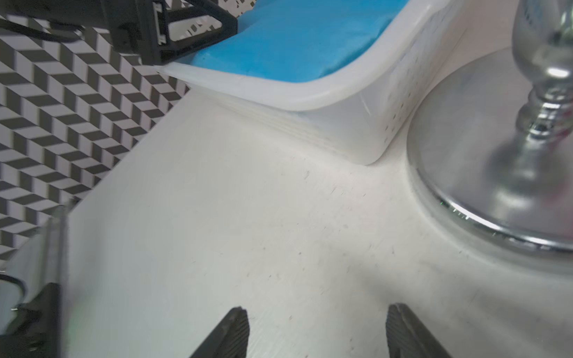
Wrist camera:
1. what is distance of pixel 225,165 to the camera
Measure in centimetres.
Roughly 27.6 cm
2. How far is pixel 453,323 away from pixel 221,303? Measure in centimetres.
Roughly 15.7 cm
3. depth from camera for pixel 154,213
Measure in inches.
Roughly 11.5 in
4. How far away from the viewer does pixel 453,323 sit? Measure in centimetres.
Roughly 12.3 cm
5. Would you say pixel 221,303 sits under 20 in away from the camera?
Yes
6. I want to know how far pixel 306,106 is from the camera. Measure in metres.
Roughly 0.107 m
